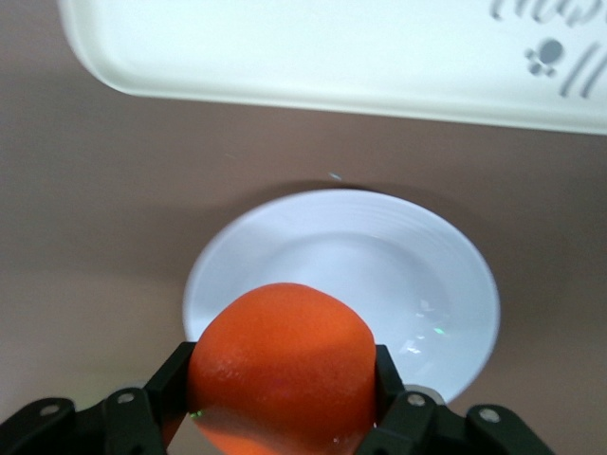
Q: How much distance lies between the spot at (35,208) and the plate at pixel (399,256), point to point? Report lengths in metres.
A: About 0.266 m.
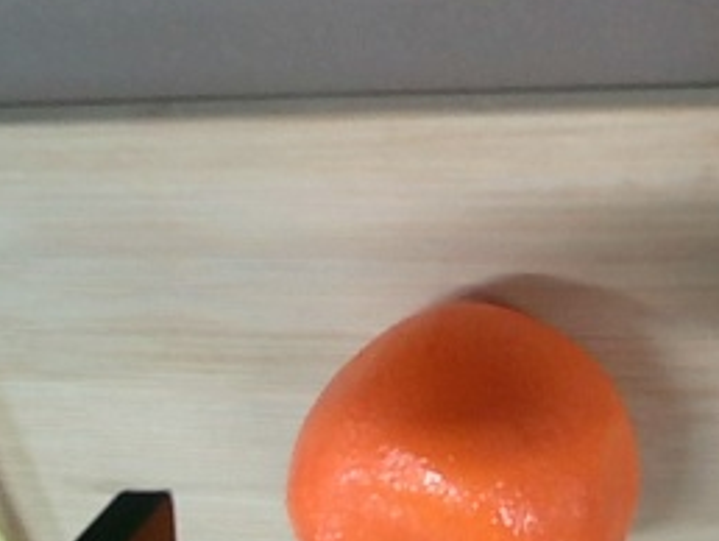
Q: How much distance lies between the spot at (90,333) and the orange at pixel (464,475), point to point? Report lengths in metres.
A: About 0.130 m.
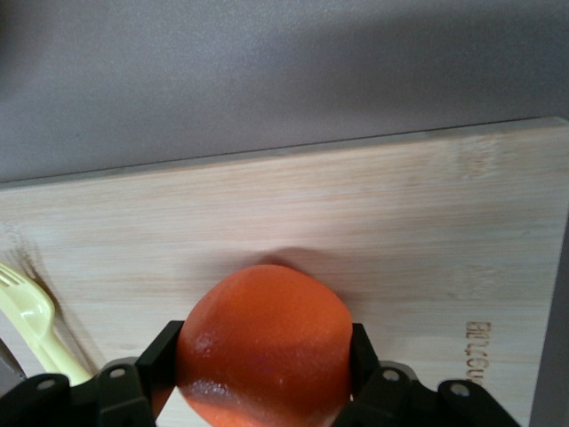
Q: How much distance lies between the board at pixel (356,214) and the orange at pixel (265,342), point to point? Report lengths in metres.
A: About 0.062 m.
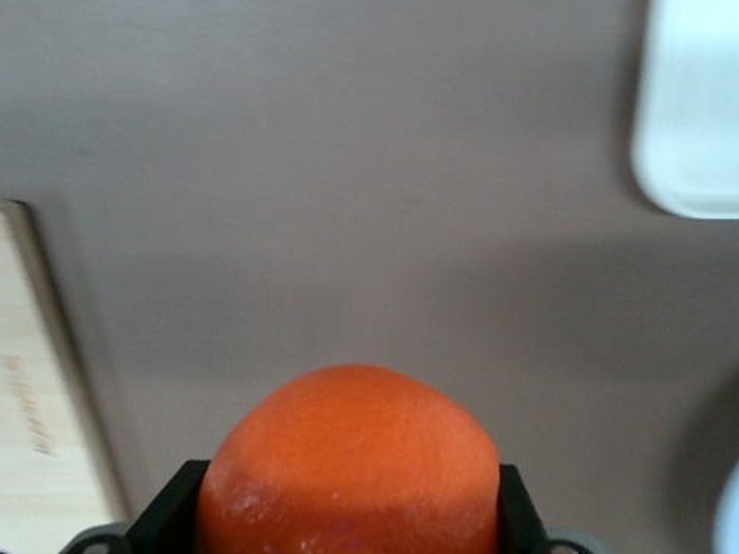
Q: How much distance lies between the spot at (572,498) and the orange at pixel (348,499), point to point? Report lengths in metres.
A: About 0.274 m.
